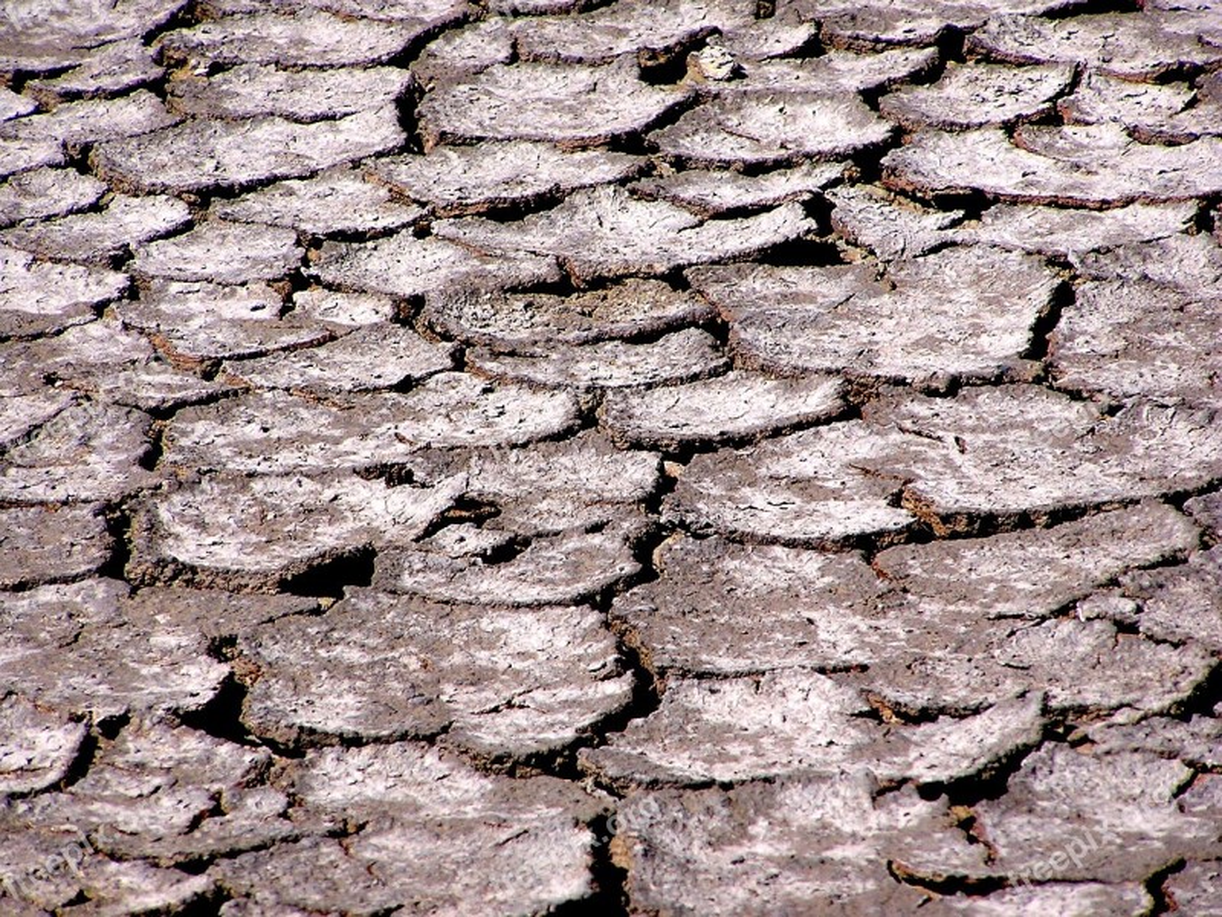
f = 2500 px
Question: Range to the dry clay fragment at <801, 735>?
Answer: 1096 millimetres

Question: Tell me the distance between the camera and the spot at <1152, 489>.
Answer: 1219 millimetres

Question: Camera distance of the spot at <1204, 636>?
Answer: 1118 millimetres

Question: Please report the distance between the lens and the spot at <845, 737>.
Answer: 1092 millimetres

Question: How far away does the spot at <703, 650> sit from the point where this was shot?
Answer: 1151 millimetres

